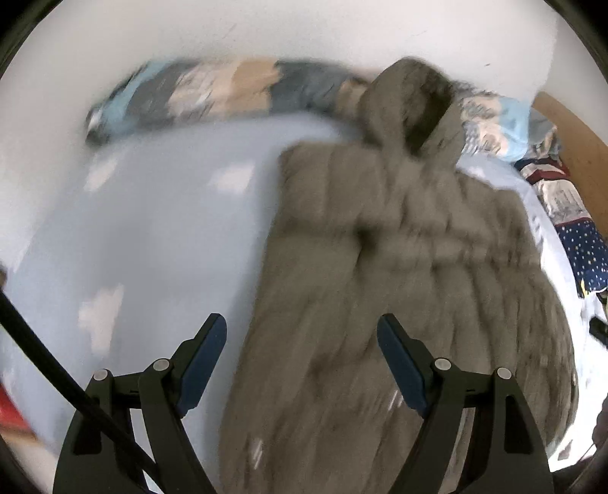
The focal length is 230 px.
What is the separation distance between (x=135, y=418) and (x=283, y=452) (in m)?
0.17

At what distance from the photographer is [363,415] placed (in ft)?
0.50

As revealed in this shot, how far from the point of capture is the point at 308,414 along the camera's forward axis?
152 mm

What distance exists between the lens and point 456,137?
383mm

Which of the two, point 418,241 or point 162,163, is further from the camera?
point 162,163

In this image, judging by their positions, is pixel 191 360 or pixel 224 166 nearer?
pixel 191 360

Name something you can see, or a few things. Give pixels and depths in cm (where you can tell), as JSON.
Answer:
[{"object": "jacket", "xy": [399, 285], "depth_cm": 21.7}, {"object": "long bolster", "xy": [213, 91], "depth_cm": 46.4}, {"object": "wall", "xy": [304, 30]}, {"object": "bed", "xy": [151, 236], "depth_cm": 28.5}]

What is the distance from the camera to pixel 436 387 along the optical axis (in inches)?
2.36

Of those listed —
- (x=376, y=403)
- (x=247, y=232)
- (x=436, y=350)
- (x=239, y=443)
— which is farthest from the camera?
(x=247, y=232)

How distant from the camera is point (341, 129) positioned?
50.3 cm

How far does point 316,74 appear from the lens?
0.46 metres

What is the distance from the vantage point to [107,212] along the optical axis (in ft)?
1.01

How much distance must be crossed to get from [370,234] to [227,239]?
0.575 feet

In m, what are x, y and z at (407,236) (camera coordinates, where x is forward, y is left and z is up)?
(0.227, -0.109, 0.017)

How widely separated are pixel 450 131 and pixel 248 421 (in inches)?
22.82

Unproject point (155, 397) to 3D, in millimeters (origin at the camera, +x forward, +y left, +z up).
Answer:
(51, 45, -44)

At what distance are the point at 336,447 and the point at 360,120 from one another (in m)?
0.50

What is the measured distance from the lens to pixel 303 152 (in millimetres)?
310
